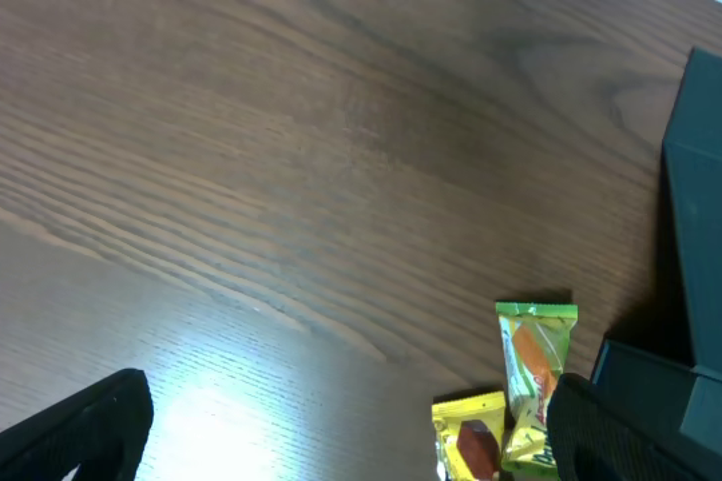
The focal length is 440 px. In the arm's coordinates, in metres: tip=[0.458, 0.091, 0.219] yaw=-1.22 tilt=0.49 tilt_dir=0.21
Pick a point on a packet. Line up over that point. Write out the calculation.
Packet: at (467, 418)
Spot straight below the gripper: (322, 296)
Error right in the picture: about 0.105 m
Error up in the picture: about -0.088 m
Picture right, in the arm's axes = (cos(yaw), sin(yaw)) = (cos(-1.22), sin(-1.22)) = (0.344, -0.939)
Picture up, in the arm's axes = (-sin(yaw), cos(yaw)) = (0.939, 0.344)
Move = error right * picture right + error up * picture up = 0.105 * (0.344, -0.939) + (-0.088) * (0.939, 0.344) = (-0.047, -0.129) m
New position = tip + move = (0.458, 0.091) + (-0.047, -0.129) = (0.411, -0.038) m
Length of the move = sqrt((-0.047)^2 + (-0.129)^2) = 0.137 m
Lined up to begin with (within 0.02 m)? 0.137 >= 0.02, so no
